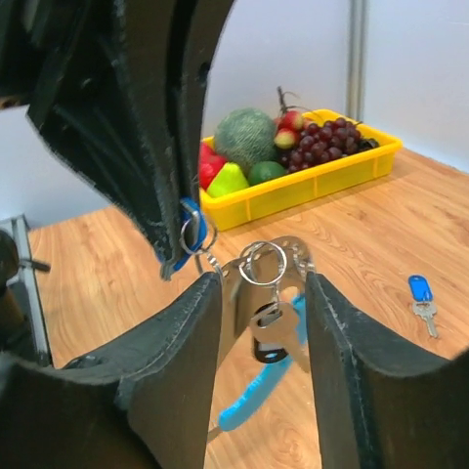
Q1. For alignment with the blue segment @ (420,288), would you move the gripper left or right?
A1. Right.

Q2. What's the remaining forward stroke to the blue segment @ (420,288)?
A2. 188 mm.

